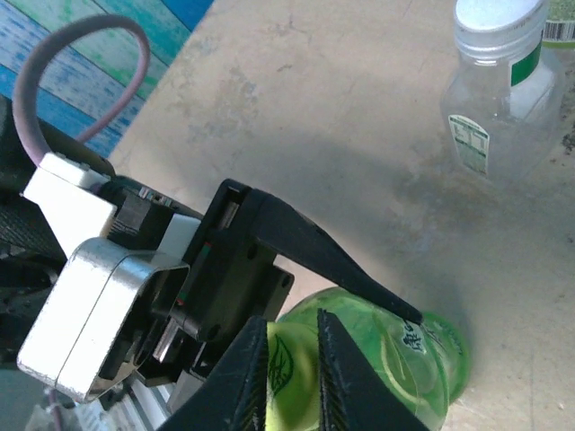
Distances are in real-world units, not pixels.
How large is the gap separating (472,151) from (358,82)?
182mm

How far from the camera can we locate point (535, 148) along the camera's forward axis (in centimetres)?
25.1

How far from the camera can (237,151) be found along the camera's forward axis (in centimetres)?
45.9

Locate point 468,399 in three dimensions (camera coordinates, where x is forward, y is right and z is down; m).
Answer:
(0.251, 0.130, 0.134)

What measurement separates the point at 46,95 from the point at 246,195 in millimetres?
584

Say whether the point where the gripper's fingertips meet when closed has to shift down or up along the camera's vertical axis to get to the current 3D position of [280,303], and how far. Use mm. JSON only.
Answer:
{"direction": "down", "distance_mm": 19}

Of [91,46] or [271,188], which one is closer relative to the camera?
[271,188]

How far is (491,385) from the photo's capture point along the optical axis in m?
0.25

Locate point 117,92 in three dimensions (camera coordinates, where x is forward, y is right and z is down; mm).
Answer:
(642, -313, -223)

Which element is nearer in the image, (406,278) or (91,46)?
(406,278)

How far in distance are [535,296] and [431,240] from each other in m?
0.08

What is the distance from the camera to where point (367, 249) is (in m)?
0.33

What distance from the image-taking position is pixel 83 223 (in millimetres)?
107

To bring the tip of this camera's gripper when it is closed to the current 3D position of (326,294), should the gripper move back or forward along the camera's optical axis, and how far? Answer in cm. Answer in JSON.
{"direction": "forward", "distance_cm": 4.9}

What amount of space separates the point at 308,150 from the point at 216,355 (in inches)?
10.85

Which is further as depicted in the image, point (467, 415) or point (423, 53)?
point (423, 53)

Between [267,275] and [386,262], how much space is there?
6.20 inches

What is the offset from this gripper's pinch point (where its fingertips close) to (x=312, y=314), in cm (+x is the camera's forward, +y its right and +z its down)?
(3.2, 0.7, 0.4)

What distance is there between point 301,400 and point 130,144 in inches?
23.61

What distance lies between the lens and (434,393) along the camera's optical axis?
12.6 centimetres

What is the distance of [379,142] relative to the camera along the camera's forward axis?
0.36m

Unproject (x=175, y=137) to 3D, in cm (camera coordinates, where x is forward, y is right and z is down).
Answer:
(53.9, -17.2, -11.6)

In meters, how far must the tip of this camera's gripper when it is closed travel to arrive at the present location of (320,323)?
0.01

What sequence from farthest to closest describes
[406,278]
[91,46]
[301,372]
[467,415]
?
[91,46], [406,278], [467,415], [301,372]

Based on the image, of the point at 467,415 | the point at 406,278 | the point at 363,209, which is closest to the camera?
the point at 467,415

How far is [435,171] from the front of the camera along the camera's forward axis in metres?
0.32

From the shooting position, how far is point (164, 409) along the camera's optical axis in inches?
15.05
